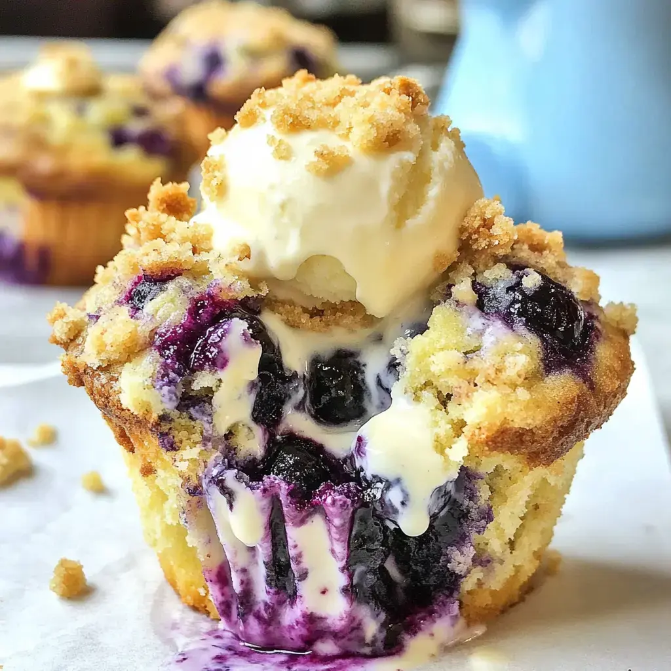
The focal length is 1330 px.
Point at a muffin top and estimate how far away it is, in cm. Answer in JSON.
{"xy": [400, 366], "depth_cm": 18.5}
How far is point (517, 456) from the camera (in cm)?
18.2
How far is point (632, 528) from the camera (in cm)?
21.5
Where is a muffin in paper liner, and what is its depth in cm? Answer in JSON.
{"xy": [315, 498], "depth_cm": 18.0}
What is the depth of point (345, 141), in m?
0.189
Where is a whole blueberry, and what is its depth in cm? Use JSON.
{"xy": [336, 388], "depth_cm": 18.6}
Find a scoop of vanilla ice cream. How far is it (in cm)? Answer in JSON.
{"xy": [340, 190], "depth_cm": 18.5}
